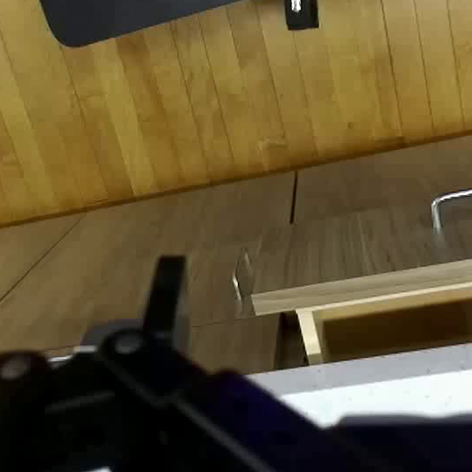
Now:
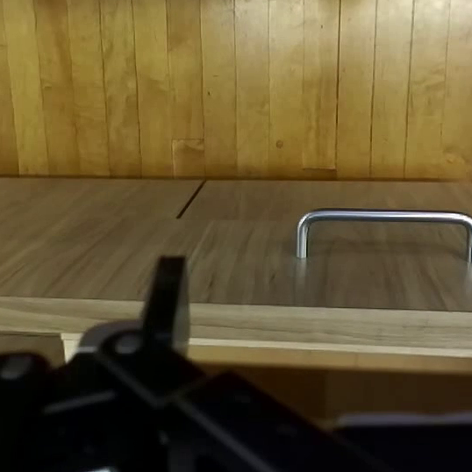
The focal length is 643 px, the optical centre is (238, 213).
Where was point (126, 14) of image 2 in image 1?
[199, 44]
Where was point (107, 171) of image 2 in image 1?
[208, 178]
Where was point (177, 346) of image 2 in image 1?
on the gripper
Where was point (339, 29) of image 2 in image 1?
[384, 16]
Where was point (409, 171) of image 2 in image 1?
[468, 124]
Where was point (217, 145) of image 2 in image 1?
[296, 137]
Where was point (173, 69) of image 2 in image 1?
[247, 82]
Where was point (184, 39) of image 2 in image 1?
[252, 55]
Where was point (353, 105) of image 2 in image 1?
[408, 78]
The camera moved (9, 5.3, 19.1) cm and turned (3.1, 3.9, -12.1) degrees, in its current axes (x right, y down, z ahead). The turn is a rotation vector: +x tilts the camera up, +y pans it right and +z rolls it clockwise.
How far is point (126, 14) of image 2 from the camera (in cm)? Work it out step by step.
In image 1: (199, 44)
Lens distortion: small
With the camera's turn undone = (199, 44) rotated by (-3.1, -3.9, 12.1) degrees = (188, 71)
Parallax in x = 188 - 126 = 62 px
Pixels from centre = 188 - 238 = -50 px
Depth = (focal length * move right - pixels from centre * move ahead) / parallax = (643 * 9 - (-50) * 19.1) / 62 = (5787 - (-955)) / 62 = 6742 / 62 = 108.7 cm
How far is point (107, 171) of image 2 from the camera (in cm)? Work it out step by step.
In image 1: (208, 178)
Lens distortion: small
With the camera's turn undone = (208, 178) rotated by (-3.1, -3.9, 12.1) degrees = (169, 202)
Parallax in x = 169 - 107 = 62 px
Pixels from centre = 169 - 238 = -69 px
Depth = (focal length * move right - pixels from centre * move ahead) / parallax = (643 * 9 - (-69) * 19.1) / 62 = (5787 - (-1317.9)) / 62 = 7104.9 / 62 = 114.6 cm
